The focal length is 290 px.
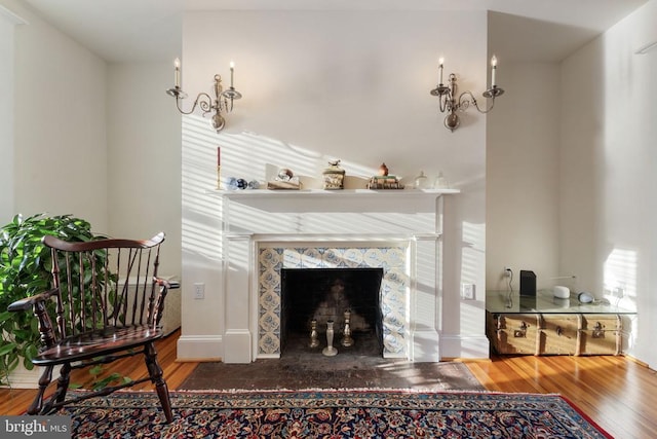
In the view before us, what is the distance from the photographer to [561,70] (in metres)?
2.94

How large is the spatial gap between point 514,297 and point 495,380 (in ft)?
3.21

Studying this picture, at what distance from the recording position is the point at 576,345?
2.32 m

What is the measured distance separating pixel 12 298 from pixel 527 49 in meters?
4.29

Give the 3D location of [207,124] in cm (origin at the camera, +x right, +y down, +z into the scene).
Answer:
(-94, -74, 230)

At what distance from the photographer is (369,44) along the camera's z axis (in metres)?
2.27

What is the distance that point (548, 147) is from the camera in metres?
2.96

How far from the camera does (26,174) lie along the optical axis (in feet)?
7.32

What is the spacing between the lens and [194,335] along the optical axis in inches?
89.8

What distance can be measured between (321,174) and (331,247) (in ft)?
1.88

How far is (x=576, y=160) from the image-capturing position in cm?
279

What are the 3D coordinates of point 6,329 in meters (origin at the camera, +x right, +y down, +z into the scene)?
(-1.78, 0.61, 1.63)

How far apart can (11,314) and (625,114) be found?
4425 millimetres

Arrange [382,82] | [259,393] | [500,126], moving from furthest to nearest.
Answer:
1. [500,126]
2. [382,82]
3. [259,393]

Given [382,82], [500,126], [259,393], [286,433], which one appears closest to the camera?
[286,433]

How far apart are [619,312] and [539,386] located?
1062 millimetres

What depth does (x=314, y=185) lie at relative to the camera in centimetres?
231

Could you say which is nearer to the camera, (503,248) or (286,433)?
(286,433)

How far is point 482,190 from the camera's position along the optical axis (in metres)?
2.31

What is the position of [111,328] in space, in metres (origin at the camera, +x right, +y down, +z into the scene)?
(-1.24, 0.62, 1.68)

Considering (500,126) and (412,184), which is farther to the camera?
(500,126)

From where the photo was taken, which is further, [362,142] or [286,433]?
[362,142]

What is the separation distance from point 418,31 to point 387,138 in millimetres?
846
